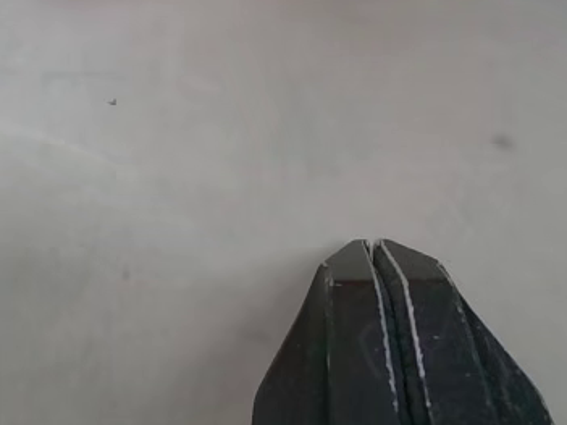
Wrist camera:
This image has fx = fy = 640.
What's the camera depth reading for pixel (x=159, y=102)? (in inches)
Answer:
4.6 inches.
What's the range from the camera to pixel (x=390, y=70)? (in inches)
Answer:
It's roughly 4.9 inches from the lens.
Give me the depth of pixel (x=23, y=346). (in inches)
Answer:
Its depth is about 3.7 inches.
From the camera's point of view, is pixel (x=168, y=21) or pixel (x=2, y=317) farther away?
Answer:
My answer is pixel (x=168, y=21).
